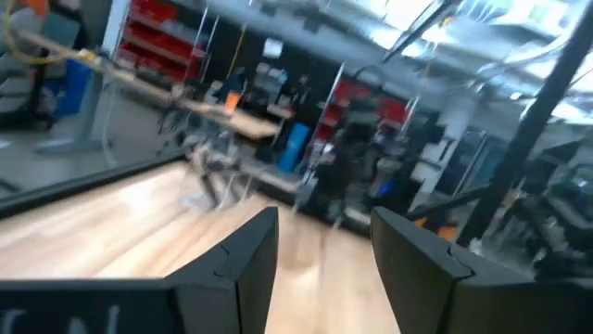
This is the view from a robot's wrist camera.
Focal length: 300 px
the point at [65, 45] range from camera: 81.7 in.
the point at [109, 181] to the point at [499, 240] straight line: 180.0 in.
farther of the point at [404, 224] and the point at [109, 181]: The point at [109, 181].
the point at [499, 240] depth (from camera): 152.9 in.
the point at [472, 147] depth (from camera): 146.4 in.
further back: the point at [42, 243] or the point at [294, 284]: The point at [294, 284].
